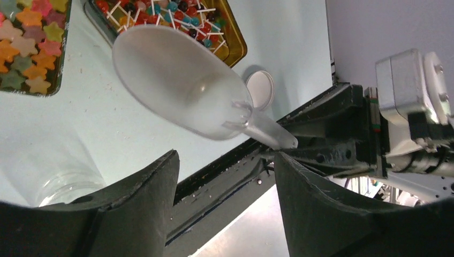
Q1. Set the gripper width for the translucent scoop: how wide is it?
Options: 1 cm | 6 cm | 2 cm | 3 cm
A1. 6 cm

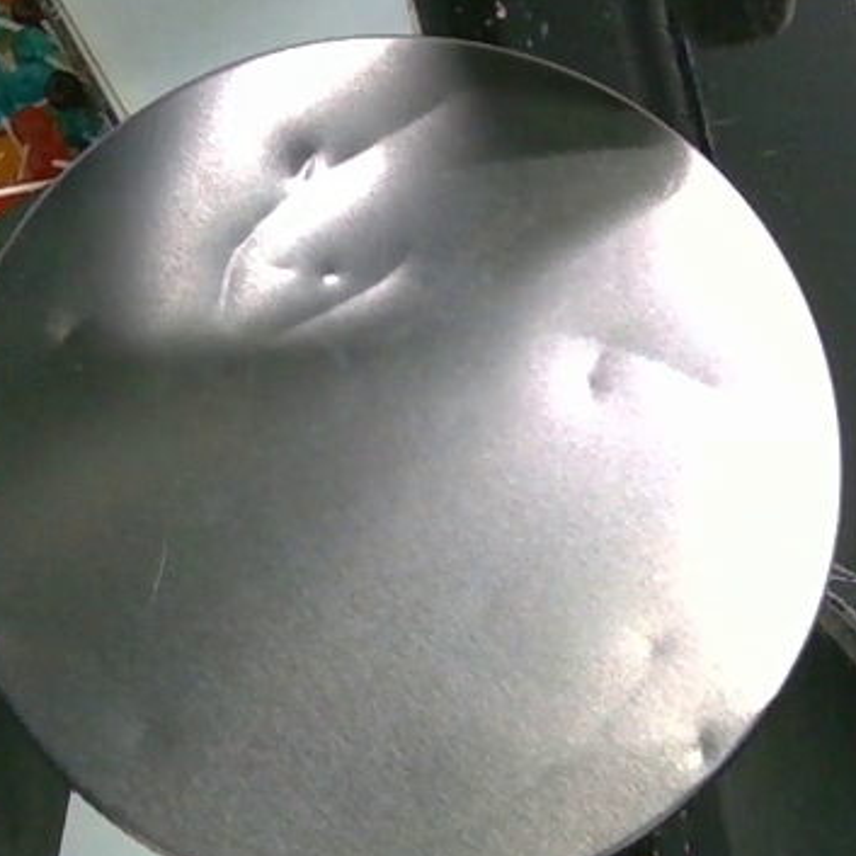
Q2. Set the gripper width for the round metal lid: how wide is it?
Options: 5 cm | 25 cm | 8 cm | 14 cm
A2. 8 cm

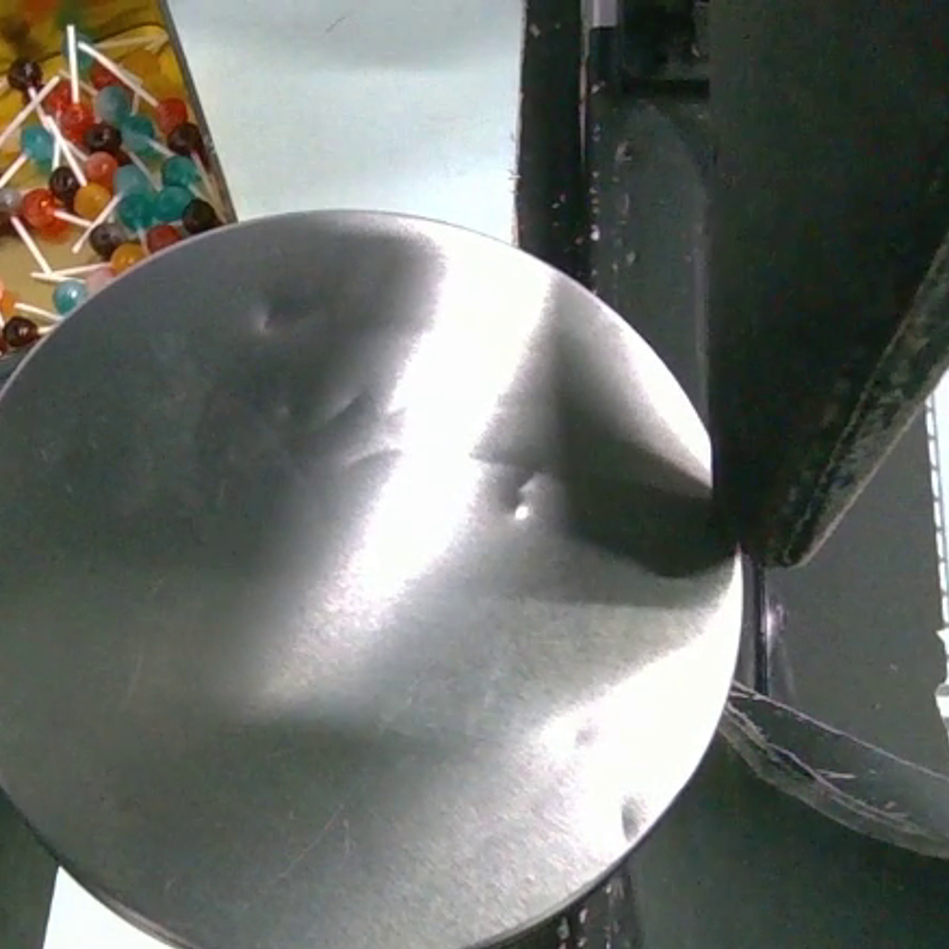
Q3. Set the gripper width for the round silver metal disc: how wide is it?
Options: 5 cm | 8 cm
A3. 8 cm

